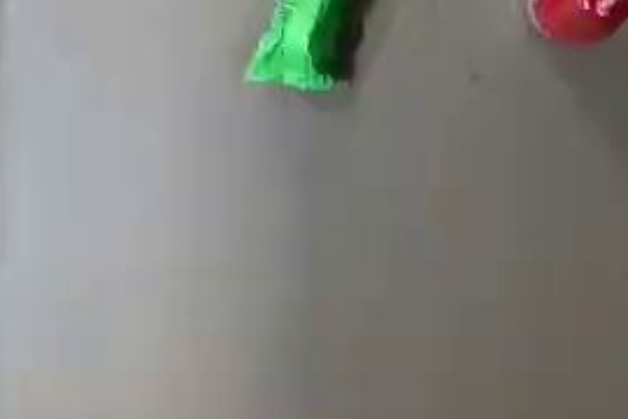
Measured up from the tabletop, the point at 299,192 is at 0.0 centimeters.
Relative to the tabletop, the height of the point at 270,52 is 2.4 centimeters.
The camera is 60.0 centimeters above the tabletop.
